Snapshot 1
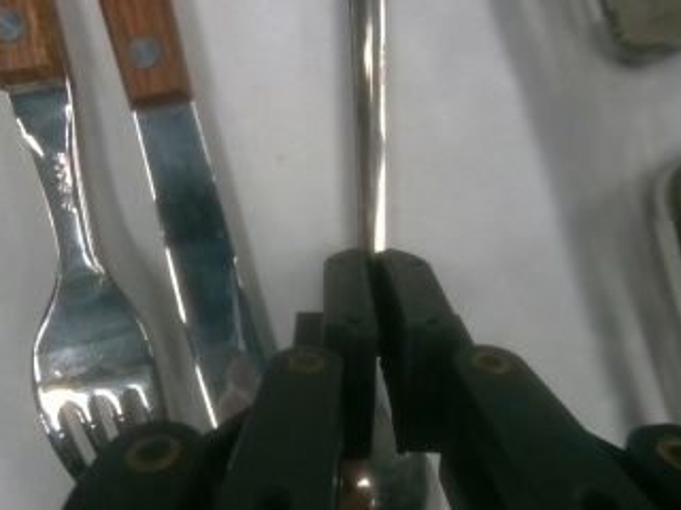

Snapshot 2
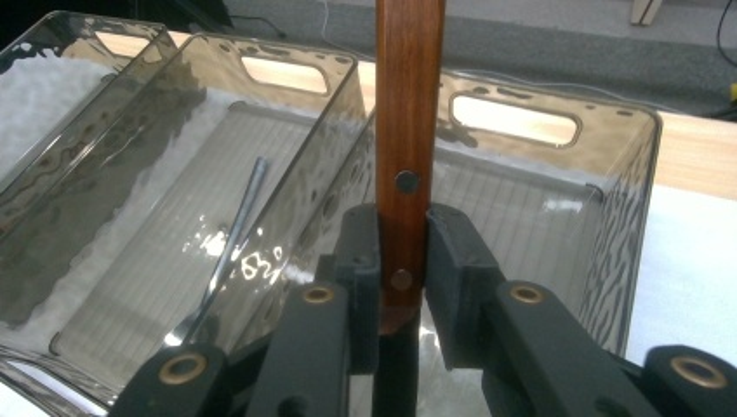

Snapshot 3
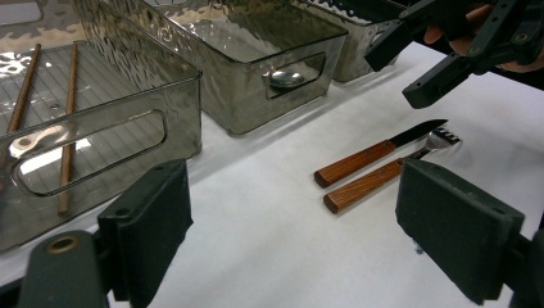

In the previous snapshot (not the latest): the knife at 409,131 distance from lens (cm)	7.9
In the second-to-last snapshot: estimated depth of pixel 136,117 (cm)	29.0
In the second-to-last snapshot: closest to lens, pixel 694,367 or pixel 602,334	pixel 694,367
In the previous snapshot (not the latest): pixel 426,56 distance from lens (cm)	7.6
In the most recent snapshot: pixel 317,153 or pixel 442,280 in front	pixel 442,280
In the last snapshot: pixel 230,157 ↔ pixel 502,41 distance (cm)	21.1
